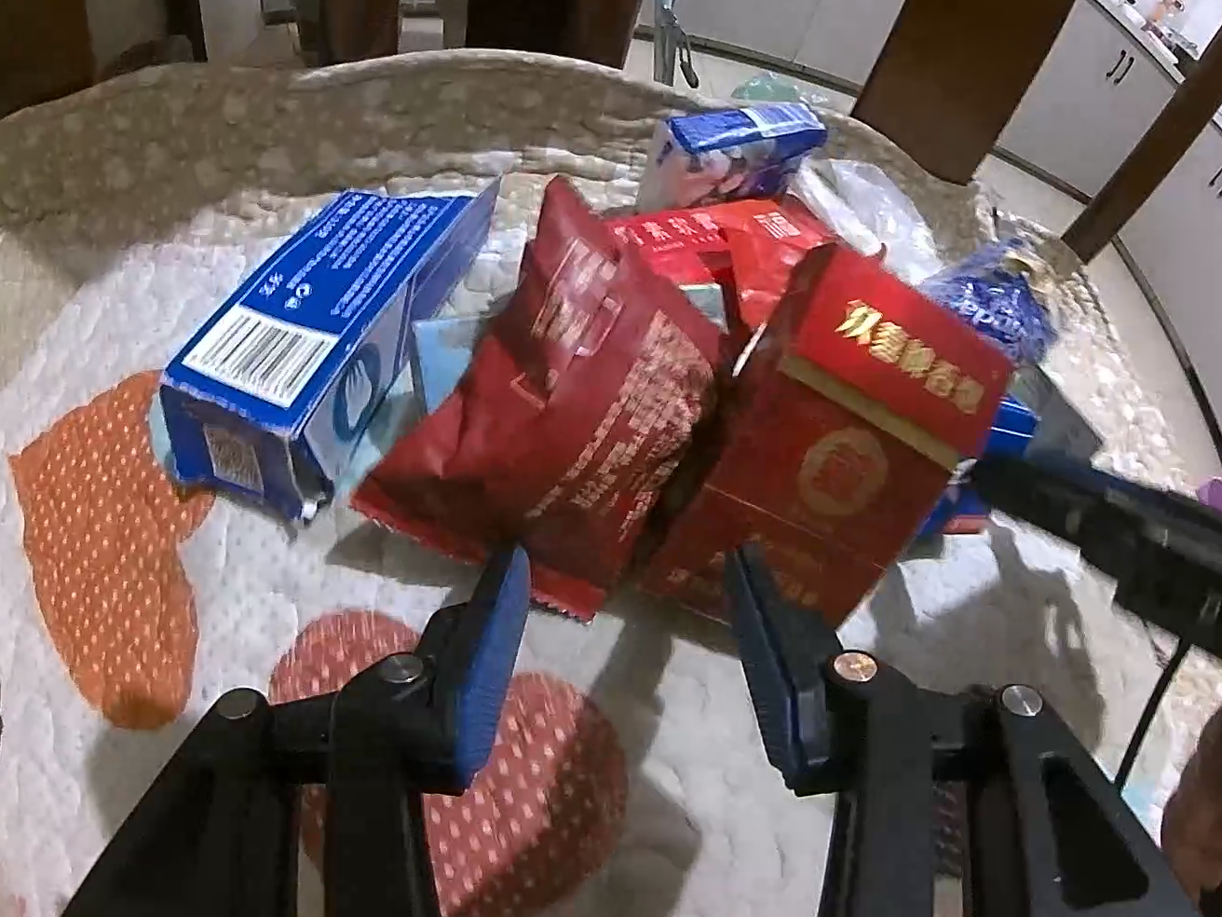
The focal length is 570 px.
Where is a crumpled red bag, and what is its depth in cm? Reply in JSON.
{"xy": [560, 415], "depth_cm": 10.3}
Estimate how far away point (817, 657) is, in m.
0.077
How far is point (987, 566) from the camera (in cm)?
18.1
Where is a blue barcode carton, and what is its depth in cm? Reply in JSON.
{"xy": [299, 359], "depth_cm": 12.2}
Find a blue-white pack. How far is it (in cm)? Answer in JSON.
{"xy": [727, 154], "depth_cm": 19.1}
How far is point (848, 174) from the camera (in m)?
0.248
